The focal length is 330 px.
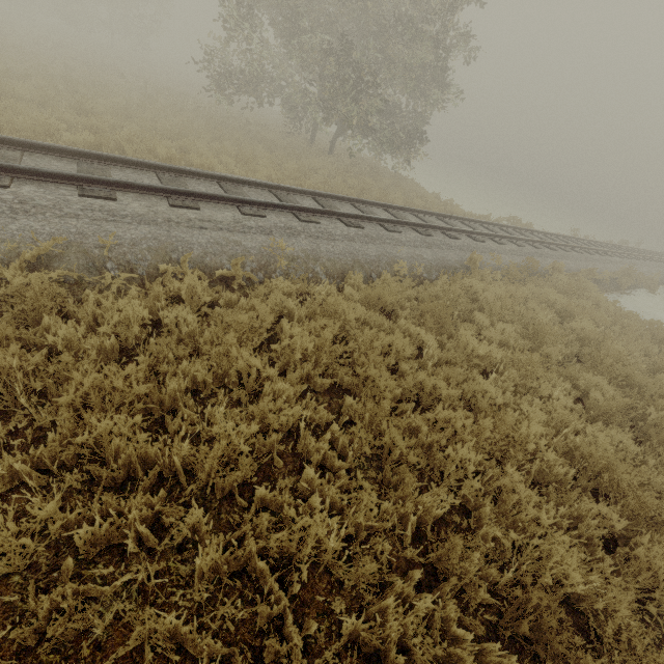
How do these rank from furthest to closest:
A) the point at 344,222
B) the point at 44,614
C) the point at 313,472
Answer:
the point at 344,222 > the point at 313,472 > the point at 44,614

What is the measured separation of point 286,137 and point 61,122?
1326 cm

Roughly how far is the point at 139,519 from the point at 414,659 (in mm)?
2254

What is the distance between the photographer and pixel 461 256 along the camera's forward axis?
33.1 ft

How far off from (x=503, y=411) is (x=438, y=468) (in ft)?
3.73

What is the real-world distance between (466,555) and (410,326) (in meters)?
3.66

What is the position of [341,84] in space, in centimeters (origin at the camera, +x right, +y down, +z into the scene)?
(40, -1016, 1363)

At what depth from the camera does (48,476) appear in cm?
275

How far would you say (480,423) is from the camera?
4125 mm

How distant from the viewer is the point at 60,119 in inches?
396

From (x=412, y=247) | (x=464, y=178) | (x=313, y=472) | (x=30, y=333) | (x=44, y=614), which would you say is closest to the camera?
(x=44, y=614)

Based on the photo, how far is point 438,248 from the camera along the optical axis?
10.0 metres

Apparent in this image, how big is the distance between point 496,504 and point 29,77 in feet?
64.9

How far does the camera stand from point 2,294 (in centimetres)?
371

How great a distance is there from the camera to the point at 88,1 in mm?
33188

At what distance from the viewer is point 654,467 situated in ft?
16.0

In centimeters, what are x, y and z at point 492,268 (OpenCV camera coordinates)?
(501, -199, 1037)

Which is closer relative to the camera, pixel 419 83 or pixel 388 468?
pixel 388 468

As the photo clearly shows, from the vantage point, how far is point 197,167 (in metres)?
9.72

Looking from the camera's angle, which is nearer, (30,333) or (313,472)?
(313,472)

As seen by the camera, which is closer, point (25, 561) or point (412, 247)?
point (25, 561)

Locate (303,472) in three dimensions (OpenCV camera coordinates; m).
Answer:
(-0.28, 1.37, 3.24)
